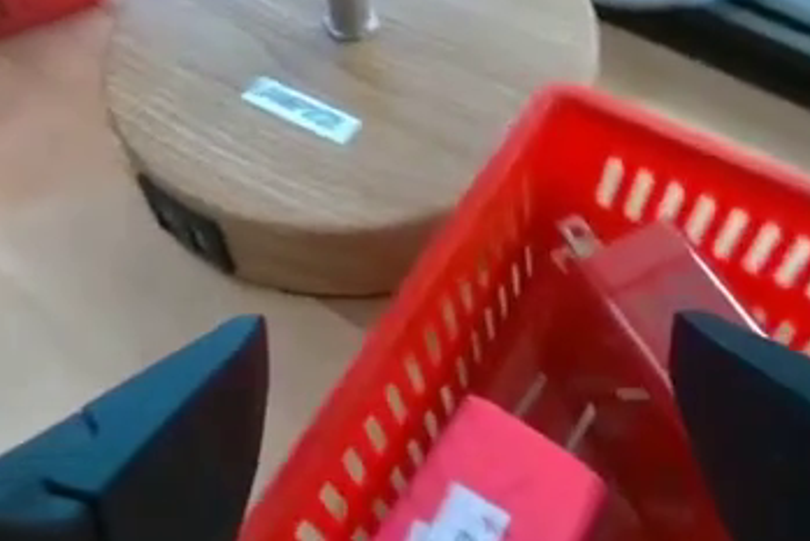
Q: 0.026 m forward along the gripper axis — would that still leave it short of the adapter near <483, 514>?
A: no
Q: I want to point straight at the adapter near <483, 514>. In my camera view, up or down? Reply in plain English.
A: In image space, the end effector points at the adapter near <483, 514> after moving down.
